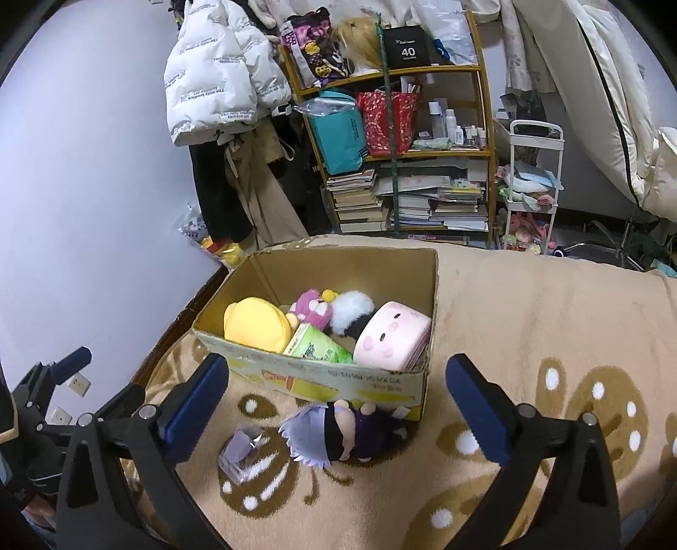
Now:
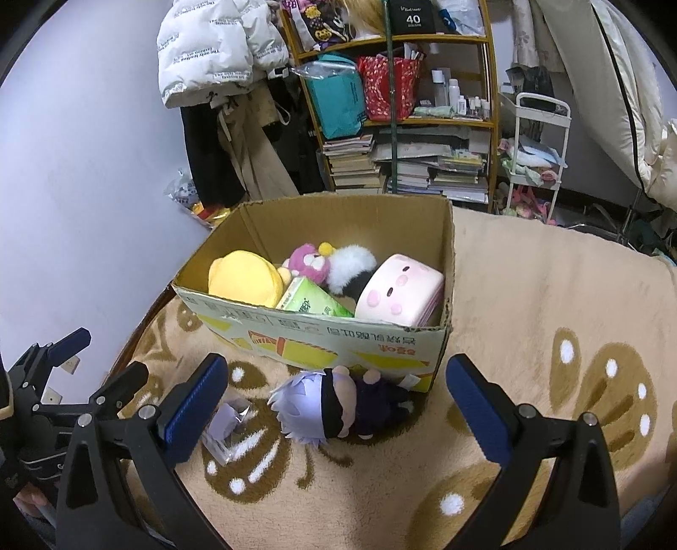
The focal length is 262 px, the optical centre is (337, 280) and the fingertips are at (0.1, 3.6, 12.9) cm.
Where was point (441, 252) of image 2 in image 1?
[432, 298]
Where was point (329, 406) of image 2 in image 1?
[331, 434]
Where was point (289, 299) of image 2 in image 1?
[296, 343]
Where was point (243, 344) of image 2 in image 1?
[256, 379]
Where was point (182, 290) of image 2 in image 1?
[201, 333]
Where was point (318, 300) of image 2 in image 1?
[321, 344]
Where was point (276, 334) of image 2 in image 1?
[285, 373]
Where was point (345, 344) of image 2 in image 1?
[343, 382]
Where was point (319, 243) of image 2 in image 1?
[322, 289]
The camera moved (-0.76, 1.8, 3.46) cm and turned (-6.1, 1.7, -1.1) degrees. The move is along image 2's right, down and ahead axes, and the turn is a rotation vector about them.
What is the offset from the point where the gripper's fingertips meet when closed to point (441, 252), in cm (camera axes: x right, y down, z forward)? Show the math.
Same point in image 1: (432, 298)
Lens distortion: small
Corrected for the turn = (432, 298) rotated by (6.1, -1.7, 1.1) degrees = (423, 272)
Disparity in y = 272 - 252 = 20 px
Pixels from centre = 272 - 280 = -8 px
Depth = (focal length · move down - pixels from centre · move ahead) / disparity = (262 · 1.8 - (-8) · 3.46) / 20 = (471.6 - (-27.68)) / 20 = 499.28 / 20 = 25.0 cm
Right of the camera ≈ 10.6 cm
Down from the camera ≈ -2.9 cm
From the fingertips = (right, down, depth) - fingertips = (10.6, -2.9, 25.0) - (0.1, 3.6, 12.9) = (10.5, -6.5, 12.1) cm
Is that point where the fingertips would close? no
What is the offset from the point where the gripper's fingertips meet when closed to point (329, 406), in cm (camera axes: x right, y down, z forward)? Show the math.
Same point in image 1: (331, 434)
Lens distortion: too large to triangulate
Depth by eye ≈ 18.1 cm
Right of the camera ≈ -0.6 cm
Down from the camera ≈ 9.5 cm
From the fingertips = (right, down, depth) - fingertips = (-0.6, 9.5, 18.1) - (0.1, 3.6, 12.9) = (-0.7, 5.9, 5.2) cm
Is that point where the fingertips would close? no
